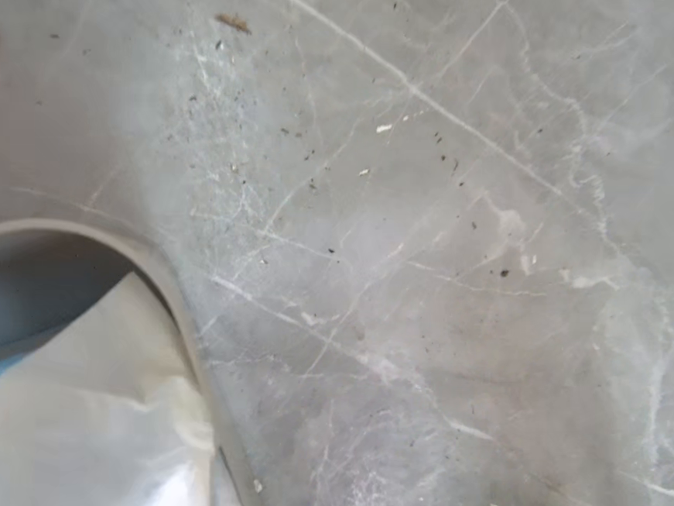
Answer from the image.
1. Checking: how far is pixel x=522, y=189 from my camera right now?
8.5 inches.
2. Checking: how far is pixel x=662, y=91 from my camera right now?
9.2 inches.
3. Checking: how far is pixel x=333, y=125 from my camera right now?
7.5 inches.
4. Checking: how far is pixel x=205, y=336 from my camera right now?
7.0 inches.
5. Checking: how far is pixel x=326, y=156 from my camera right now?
7.5 inches.
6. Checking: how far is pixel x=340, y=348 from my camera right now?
7.6 inches.
